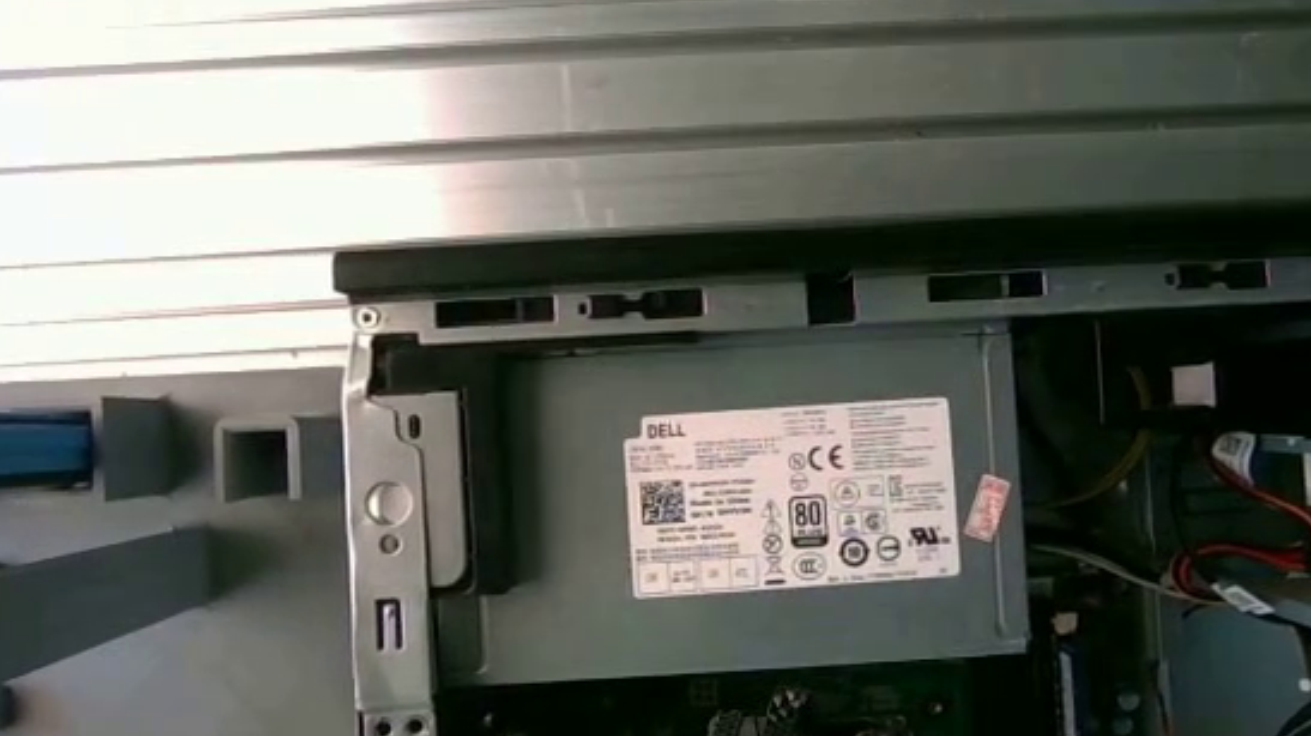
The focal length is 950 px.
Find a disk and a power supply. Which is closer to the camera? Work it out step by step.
Disk: at (8, 449), depth ≈ 29.3 cm
Power supply: at (748, 516), depth ≈ 22.3 cm
Depths: 22.3 < 29.3
Closer to the camera: power supply
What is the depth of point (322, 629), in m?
0.370
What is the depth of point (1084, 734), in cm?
33.6
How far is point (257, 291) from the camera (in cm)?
37.9
